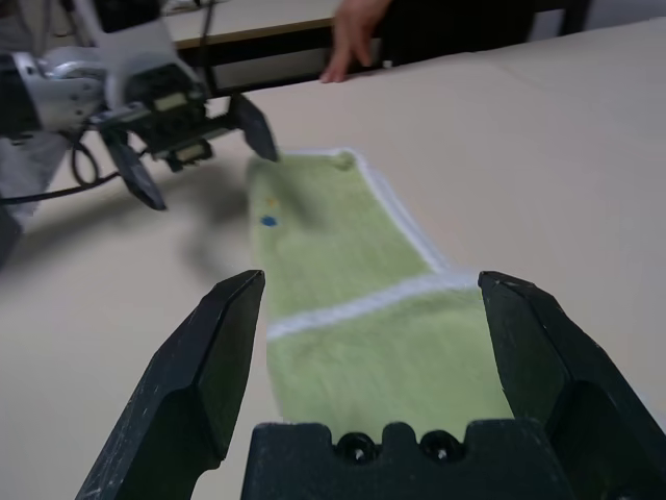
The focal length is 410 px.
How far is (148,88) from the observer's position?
0.267 meters

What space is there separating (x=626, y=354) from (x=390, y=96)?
394 millimetres

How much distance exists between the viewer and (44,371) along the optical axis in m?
0.232

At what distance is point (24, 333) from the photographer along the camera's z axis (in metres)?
0.255

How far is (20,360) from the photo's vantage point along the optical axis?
0.786 ft

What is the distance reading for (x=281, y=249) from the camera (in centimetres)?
29.0

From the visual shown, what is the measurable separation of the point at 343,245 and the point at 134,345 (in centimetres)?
14.6

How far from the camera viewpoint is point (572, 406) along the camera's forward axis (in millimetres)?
77

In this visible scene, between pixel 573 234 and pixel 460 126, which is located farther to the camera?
pixel 460 126

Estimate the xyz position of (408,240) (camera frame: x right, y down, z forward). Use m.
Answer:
(0.056, -0.007, 0.289)

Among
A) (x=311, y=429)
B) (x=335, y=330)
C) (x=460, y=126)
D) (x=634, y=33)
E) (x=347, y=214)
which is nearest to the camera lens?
(x=311, y=429)

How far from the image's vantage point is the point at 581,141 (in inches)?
15.63

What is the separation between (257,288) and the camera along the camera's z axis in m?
0.117

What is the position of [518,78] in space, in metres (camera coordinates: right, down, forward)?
(0.248, -0.223, 0.536)

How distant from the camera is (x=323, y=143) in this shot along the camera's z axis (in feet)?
1.397

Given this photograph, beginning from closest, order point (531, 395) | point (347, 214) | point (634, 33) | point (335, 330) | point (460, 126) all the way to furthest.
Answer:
point (531, 395) < point (335, 330) < point (347, 214) < point (460, 126) < point (634, 33)

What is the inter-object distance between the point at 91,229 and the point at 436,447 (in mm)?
350

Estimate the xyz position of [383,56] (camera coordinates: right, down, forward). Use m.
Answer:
(0.089, -0.314, 0.670)

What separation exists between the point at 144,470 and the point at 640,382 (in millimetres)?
233

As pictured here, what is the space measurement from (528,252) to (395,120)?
238 mm

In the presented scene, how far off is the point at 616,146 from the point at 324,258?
0.312 m

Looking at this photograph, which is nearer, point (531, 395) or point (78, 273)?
point (531, 395)
